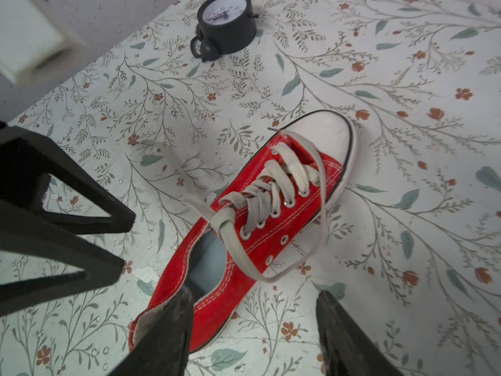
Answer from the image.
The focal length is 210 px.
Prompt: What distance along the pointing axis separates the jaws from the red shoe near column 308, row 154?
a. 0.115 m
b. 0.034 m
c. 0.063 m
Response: a. 0.115 m

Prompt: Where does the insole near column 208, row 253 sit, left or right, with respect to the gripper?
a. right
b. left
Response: b. left

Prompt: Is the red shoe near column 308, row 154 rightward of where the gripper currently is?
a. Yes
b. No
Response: a. Yes

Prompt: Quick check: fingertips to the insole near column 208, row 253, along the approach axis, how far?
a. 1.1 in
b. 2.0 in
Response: b. 2.0 in

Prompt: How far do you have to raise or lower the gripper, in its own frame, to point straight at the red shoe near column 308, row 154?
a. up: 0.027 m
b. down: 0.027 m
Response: a. up: 0.027 m

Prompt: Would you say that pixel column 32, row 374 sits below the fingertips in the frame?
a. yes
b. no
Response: a. yes

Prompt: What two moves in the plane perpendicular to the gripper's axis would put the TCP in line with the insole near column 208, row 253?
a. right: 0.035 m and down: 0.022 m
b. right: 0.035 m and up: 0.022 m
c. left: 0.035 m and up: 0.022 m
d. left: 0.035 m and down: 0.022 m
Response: d. left: 0.035 m and down: 0.022 m

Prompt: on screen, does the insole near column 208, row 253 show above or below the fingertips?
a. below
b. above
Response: b. above

